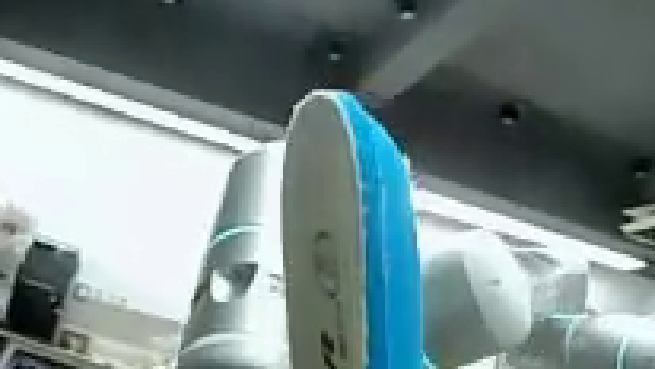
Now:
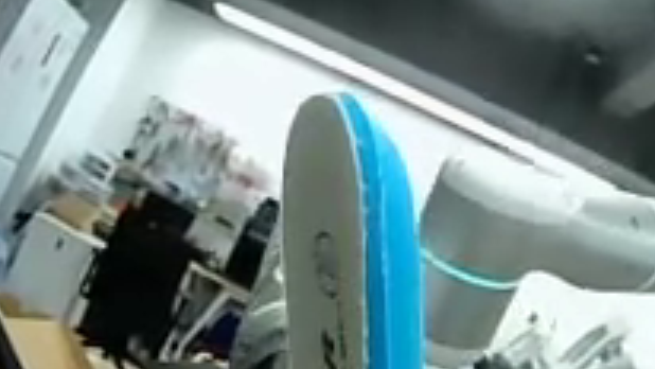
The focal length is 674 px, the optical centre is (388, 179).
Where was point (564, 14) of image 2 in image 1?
[303, 16]
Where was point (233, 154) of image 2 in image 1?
out of view
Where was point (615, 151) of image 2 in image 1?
hidden
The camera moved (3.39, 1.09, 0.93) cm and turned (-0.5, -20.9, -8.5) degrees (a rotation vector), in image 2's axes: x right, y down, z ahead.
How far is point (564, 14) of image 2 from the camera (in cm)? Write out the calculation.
In image 1: (303, 16)
Lens distortion: too large to triangulate
Depth ≈ 429.5 cm
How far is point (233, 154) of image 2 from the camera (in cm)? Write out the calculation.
In image 1: out of view, so can't triangulate
Depth ≈ 500.7 cm
